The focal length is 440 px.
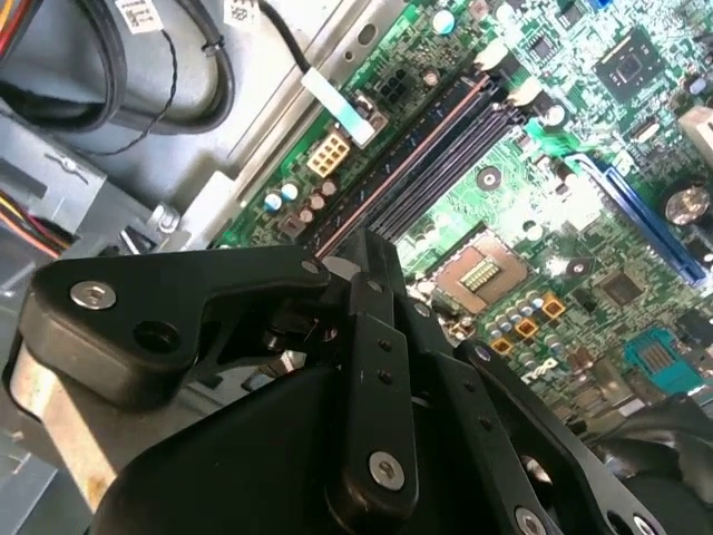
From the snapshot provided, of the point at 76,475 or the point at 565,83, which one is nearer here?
the point at 76,475

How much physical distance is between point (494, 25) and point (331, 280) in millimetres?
133

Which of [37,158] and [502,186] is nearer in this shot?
[37,158]

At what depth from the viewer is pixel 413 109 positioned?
0.195 meters

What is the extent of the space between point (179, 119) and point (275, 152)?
47 mm

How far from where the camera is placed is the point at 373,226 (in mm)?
221

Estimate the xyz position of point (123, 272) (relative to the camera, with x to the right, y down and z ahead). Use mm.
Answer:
(-41, 1, 77)

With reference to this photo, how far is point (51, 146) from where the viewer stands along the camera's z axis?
16.3 cm

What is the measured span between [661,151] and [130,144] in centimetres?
25.4

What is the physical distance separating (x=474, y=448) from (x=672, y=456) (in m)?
0.191

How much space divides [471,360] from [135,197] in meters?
0.201

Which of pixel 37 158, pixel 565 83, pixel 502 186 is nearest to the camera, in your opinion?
pixel 37 158

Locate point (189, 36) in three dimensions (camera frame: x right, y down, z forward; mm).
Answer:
(-74, -103, 194)

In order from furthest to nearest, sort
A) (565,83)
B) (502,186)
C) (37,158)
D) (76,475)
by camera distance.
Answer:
1. (502,186)
2. (565,83)
3. (37,158)
4. (76,475)

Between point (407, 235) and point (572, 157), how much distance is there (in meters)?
0.084

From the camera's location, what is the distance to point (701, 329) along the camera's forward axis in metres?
0.244

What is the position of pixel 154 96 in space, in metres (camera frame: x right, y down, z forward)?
(-0.096, -0.081, 0.208)

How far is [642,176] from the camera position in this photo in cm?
21.2

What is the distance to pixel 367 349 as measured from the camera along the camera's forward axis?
0.088 m

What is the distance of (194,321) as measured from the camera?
0.075 meters

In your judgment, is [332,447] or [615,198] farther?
[615,198]

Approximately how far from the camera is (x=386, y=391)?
0.078 meters

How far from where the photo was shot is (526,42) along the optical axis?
0.598 ft
